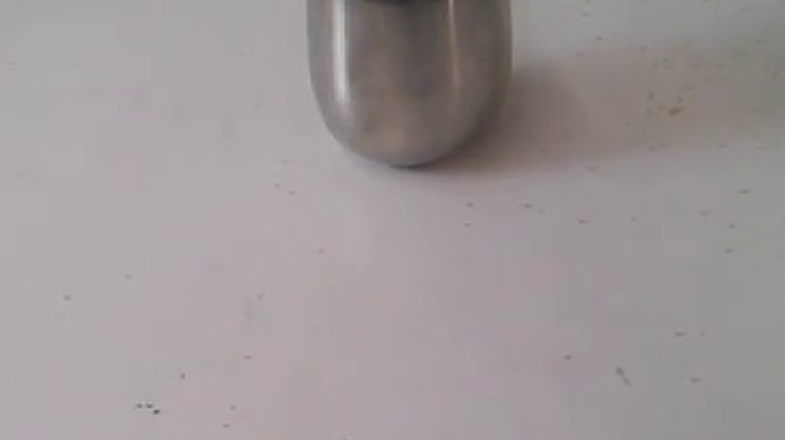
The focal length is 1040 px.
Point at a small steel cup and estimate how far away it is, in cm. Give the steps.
Location: (409, 28)
Edges: (307, 34), (511, 34)
Span in the image = 511 - 307 = 204 px
Actual span ≈ 8.4 cm
Depth = focal length · actual span / span in the image = 1040 · 8.4 / 204 = 42.8 cm
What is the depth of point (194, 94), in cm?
54.0
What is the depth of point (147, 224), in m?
0.455
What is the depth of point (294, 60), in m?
0.552
